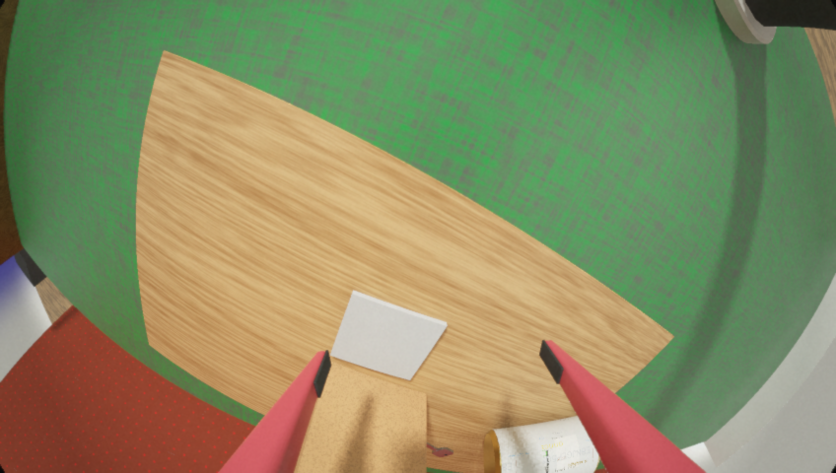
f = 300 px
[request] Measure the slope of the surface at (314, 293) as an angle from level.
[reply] 0 degrees.
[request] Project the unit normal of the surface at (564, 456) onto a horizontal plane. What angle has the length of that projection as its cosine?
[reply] 30 degrees.
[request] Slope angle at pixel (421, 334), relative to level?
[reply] 0 degrees.
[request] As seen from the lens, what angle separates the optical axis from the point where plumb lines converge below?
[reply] 25 degrees.
